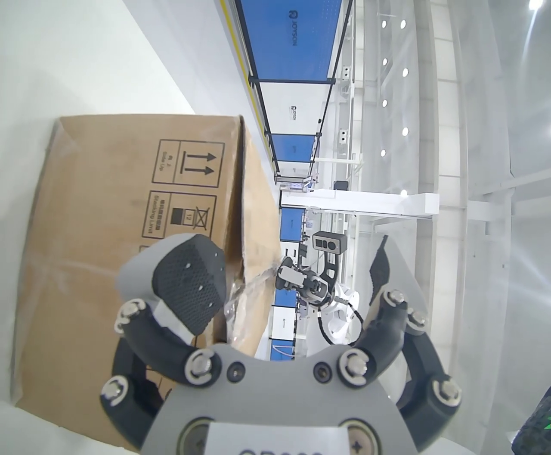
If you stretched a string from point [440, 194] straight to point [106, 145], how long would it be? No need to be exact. Roughly 286 inches
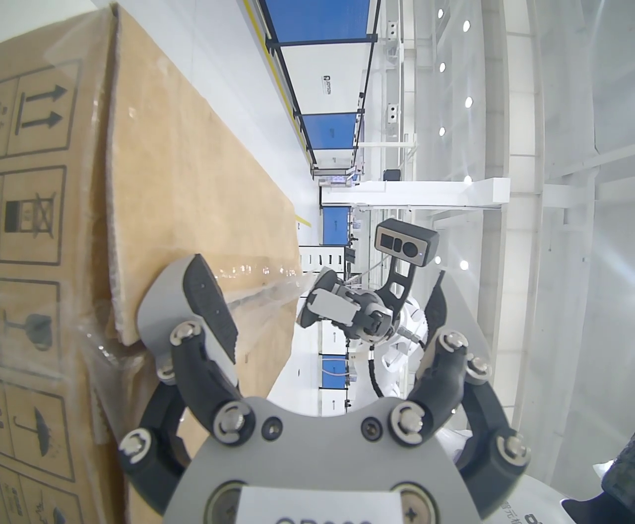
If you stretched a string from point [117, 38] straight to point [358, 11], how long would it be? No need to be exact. Roughly 118 inches
